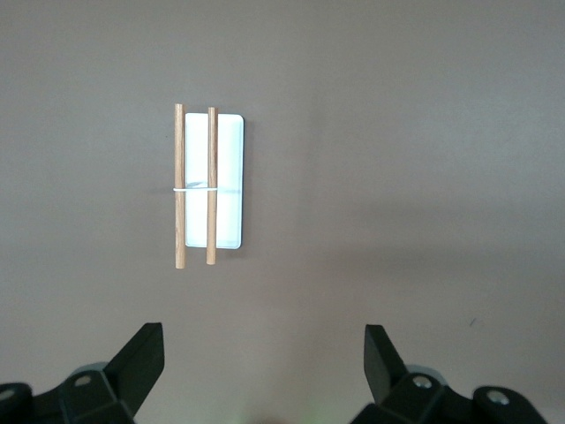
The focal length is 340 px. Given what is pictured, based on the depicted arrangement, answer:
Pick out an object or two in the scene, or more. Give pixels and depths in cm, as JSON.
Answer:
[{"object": "rack", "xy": [208, 183], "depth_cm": 52.4}]

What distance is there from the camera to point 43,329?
2.224ft

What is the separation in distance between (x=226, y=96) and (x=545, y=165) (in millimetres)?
576

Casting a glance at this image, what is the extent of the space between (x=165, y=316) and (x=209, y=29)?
21.02 inches

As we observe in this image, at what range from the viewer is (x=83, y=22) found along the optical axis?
59.1 cm

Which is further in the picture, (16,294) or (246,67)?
(16,294)

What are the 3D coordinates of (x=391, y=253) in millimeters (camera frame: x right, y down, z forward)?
(196, 69, 632)

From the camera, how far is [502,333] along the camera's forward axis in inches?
25.49

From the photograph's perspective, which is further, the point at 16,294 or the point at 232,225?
the point at 16,294

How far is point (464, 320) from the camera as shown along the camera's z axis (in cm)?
64.6

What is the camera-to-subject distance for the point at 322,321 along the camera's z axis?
2.153ft

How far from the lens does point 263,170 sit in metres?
0.617

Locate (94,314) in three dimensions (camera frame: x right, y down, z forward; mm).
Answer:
(-375, 195, 670)

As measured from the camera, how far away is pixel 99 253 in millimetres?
651

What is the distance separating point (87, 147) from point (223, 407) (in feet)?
1.870

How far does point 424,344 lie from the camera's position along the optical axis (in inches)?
25.83

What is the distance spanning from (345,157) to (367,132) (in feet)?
0.188

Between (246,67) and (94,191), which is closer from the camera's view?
(246,67)
